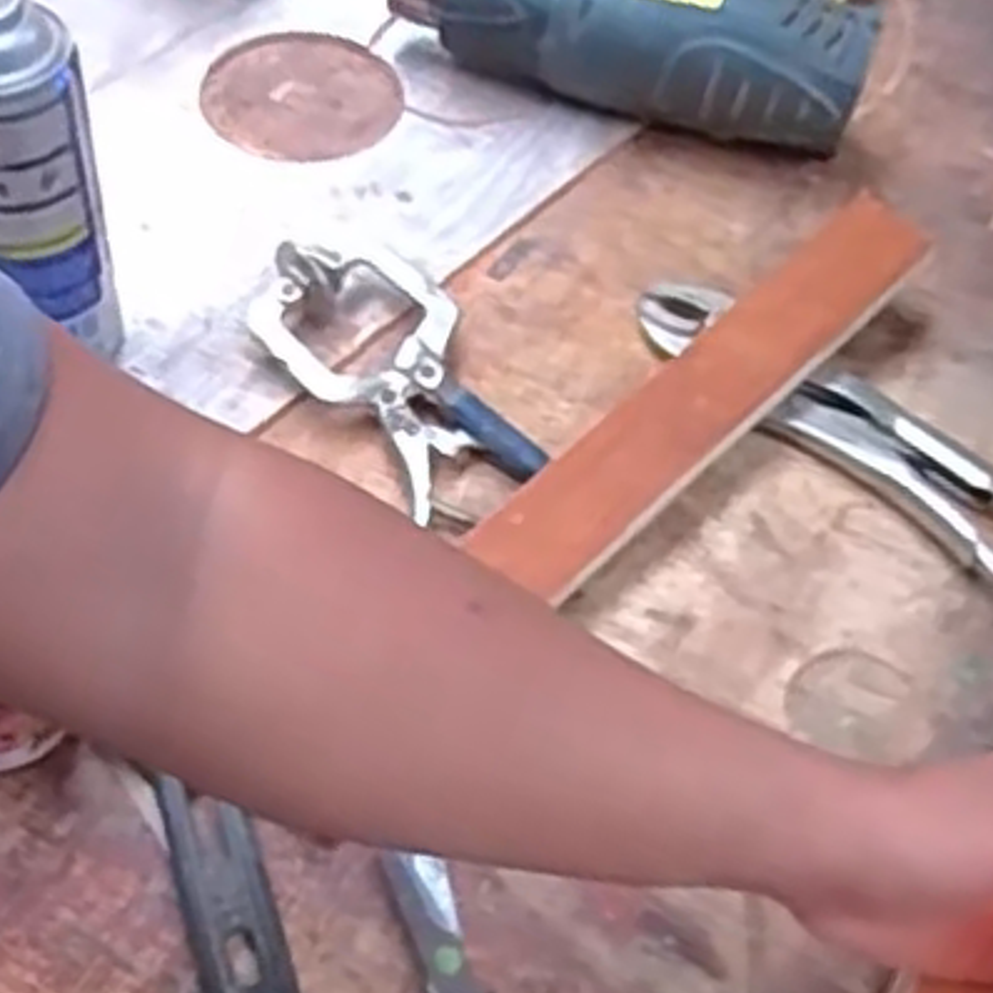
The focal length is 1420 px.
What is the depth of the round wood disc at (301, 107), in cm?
79.0
